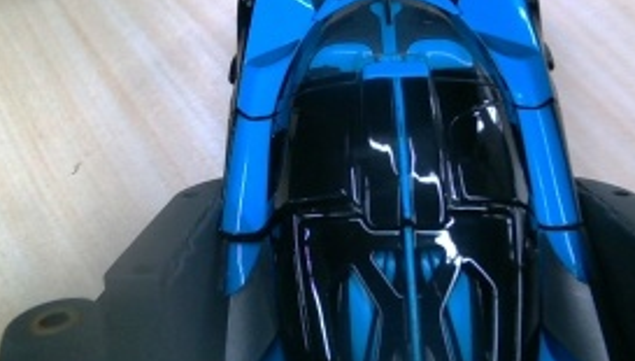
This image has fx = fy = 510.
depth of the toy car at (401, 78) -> 78 mm
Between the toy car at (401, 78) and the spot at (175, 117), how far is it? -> 75 mm
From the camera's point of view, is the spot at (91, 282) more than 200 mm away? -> no
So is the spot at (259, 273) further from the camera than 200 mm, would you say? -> no
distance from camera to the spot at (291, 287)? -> 71 mm
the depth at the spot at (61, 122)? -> 136 mm
